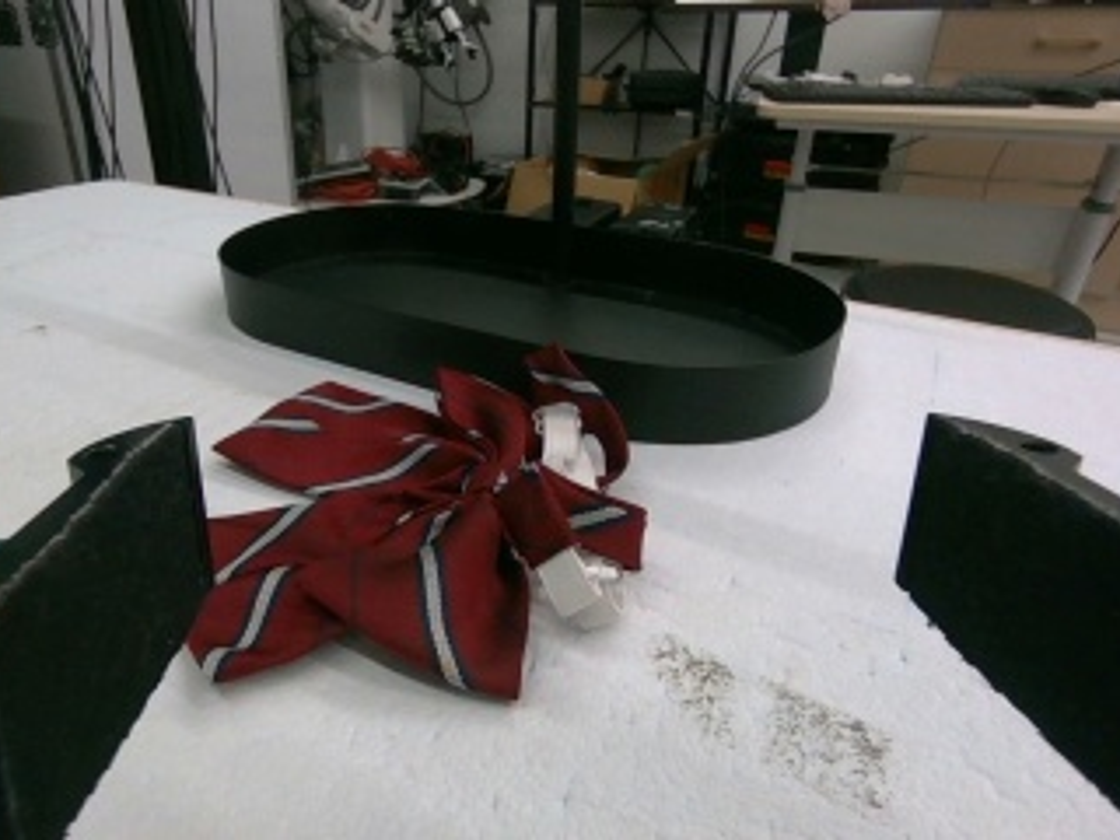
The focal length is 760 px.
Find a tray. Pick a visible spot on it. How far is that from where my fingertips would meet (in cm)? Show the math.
Where the fingertips would meet: at (531, 463), depth ≈ 11.2 cm
Tray: at (404, 288), depth ≈ 40.3 cm
Forward = object depth - fingertip depth = 40.3 - 11.2 = 29.1 cm
Right of the fingertips ≈ -4.4 cm
Down from the fingertips ≈ -7.5 cm
Total distance = √(forward² + right² + down²) = √(29.1² + (-4.4)² + (-7.5)²) = 30.4 cm
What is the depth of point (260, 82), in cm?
237.1
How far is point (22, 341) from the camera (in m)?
0.344
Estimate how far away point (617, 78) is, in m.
2.987
